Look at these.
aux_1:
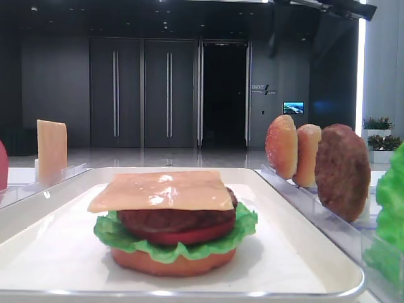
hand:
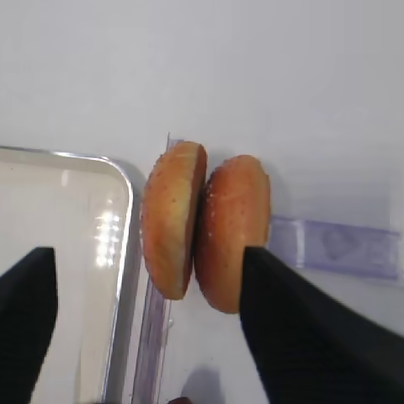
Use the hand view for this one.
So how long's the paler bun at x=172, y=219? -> 83 mm
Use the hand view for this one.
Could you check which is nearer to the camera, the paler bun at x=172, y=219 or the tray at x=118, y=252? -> the paler bun
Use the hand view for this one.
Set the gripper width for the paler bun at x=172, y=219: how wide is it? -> 28 mm
